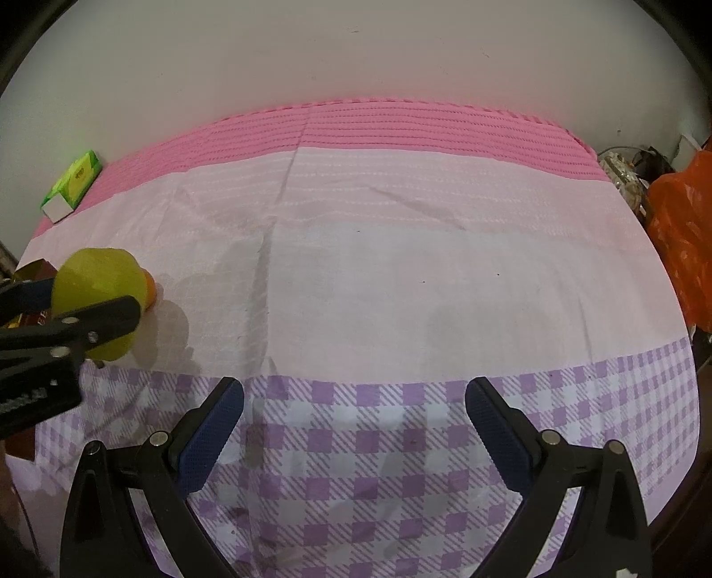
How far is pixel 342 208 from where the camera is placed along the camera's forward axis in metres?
0.214

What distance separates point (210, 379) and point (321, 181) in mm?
188

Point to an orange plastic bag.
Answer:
(681, 240)

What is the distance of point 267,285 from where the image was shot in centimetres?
16.6

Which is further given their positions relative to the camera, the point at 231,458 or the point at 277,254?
the point at 277,254

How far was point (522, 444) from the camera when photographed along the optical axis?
6.1 centimetres

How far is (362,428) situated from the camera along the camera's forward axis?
136mm

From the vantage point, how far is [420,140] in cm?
27.3

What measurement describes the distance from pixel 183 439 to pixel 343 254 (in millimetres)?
154

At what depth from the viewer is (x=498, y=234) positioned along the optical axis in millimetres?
202

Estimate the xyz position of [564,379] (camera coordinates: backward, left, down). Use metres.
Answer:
(-0.142, -0.144, 0.053)

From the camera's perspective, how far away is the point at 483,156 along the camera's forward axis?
10.31 inches

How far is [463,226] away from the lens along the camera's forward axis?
206 millimetres

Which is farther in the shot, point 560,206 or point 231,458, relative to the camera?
point 560,206

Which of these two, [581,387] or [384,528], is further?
[581,387]

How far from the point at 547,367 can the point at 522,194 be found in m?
0.182

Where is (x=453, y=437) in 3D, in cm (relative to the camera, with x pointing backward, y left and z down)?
(-13.2, -5.5, 7.5)

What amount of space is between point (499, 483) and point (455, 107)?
448 millimetres
